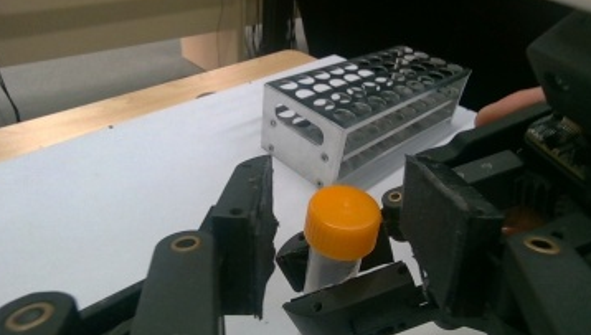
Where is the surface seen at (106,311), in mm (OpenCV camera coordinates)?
(-35, 27, 67)

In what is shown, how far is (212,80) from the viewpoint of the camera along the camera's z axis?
55.9 cm

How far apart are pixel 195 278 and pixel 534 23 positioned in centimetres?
103.3

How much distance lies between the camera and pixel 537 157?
4.90 inches

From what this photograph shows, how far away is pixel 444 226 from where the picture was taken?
7.8cm

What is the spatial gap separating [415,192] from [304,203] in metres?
0.229

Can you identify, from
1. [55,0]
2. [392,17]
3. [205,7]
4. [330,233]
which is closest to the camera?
[330,233]

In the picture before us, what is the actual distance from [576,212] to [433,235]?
0.059 metres

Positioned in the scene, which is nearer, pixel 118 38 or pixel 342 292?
pixel 342 292

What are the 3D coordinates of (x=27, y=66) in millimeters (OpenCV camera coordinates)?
(-1478, -555, 2008)

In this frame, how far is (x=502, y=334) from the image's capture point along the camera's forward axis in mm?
67

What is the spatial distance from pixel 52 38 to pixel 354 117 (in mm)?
1402

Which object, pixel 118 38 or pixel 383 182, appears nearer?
pixel 383 182

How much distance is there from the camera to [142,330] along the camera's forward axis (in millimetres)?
51

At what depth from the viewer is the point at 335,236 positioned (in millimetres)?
95

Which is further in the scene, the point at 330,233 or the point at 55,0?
the point at 55,0

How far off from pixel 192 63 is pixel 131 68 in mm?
350

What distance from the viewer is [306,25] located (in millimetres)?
1518

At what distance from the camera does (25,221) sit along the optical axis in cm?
27.9

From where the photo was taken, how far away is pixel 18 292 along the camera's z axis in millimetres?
232

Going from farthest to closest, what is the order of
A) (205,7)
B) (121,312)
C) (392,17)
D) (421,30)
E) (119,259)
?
1. (205,7)
2. (392,17)
3. (421,30)
4. (119,259)
5. (121,312)

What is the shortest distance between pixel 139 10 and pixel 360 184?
1436mm

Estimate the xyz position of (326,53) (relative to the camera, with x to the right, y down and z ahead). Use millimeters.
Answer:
(127, -469, 1493)
